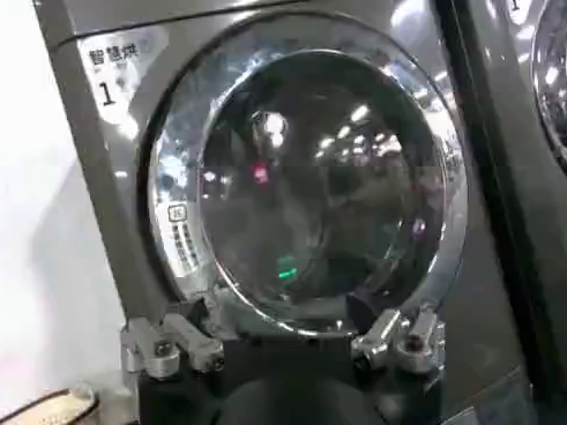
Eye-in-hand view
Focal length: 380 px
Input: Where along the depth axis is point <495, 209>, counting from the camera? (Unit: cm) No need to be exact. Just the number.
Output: 82
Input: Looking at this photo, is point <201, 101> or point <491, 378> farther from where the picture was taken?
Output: point <491, 378>
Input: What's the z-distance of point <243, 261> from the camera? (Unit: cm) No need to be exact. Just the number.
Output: 59
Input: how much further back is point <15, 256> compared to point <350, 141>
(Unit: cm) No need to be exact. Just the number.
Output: 50
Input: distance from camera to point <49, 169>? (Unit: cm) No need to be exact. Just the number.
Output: 121
